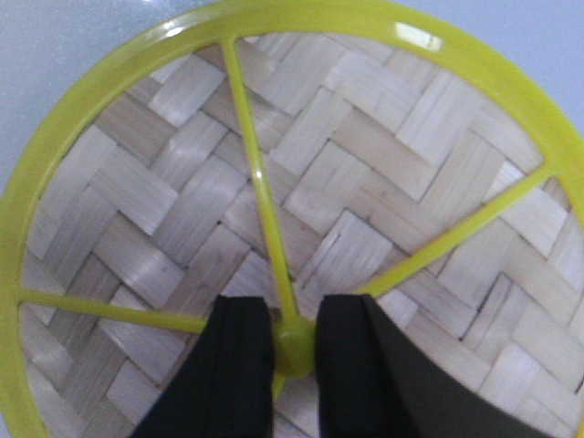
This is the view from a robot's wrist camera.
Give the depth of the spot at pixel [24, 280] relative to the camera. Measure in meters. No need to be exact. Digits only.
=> 0.15
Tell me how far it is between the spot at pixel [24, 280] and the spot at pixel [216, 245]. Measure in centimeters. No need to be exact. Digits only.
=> 7
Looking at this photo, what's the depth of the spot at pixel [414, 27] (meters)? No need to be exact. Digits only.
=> 0.15
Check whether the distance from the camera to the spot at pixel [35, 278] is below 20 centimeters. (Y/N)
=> Y
